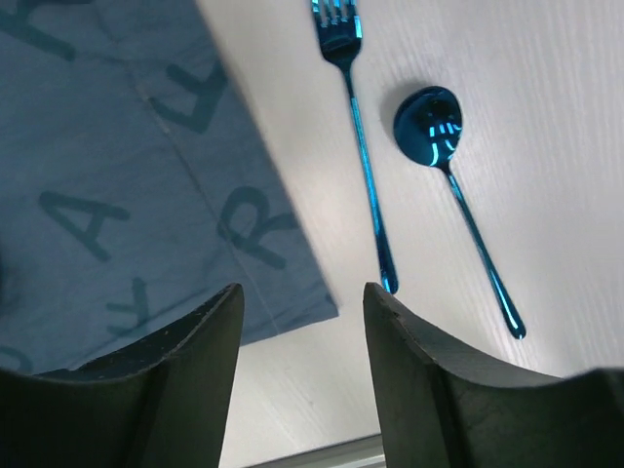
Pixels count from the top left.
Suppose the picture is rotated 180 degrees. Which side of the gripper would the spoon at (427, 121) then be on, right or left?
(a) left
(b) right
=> a
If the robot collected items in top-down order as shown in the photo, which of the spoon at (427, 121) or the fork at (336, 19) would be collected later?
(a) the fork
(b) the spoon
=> b
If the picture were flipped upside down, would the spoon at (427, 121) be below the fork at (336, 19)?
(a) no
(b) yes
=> a
